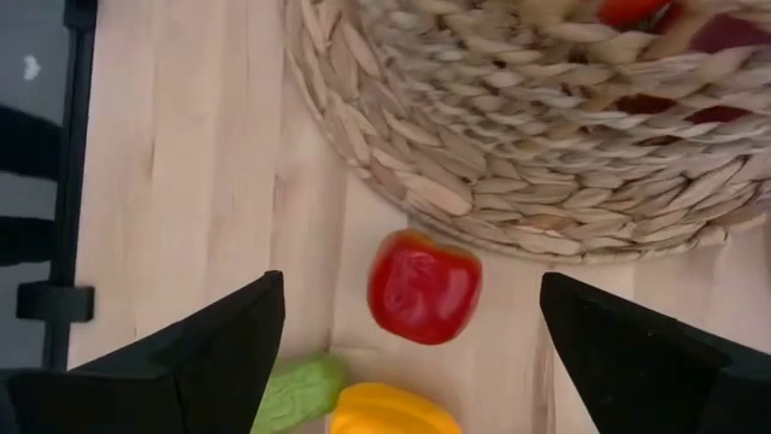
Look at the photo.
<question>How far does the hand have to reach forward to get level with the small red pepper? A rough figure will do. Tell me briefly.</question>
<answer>8 cm more.</answer>
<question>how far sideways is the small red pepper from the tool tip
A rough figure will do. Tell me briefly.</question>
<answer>1 cm to the right.</answer>
